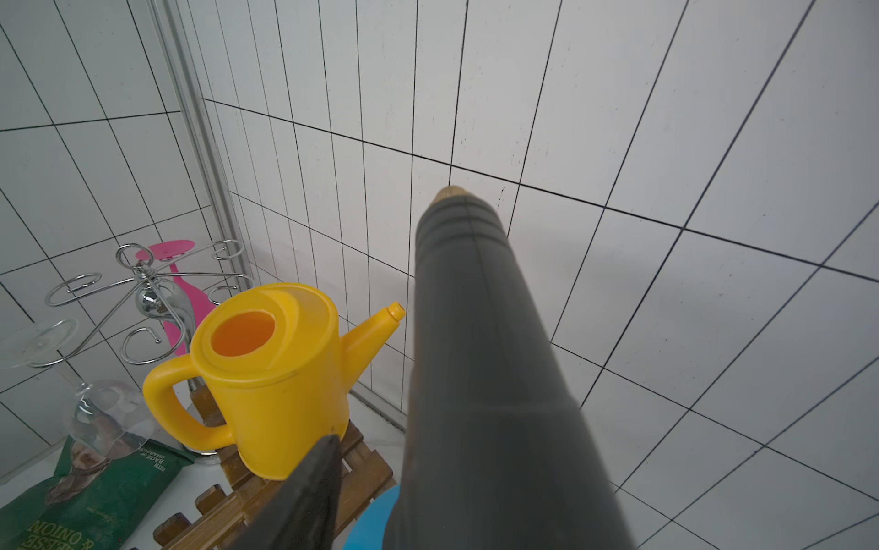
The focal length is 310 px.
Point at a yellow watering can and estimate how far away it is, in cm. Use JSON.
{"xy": [273, 360], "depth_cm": 19.7}
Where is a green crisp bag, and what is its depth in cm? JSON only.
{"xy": [80, 510], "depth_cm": 40.3}
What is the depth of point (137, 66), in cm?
48.9
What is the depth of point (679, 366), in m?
0.291
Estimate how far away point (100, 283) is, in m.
0.539
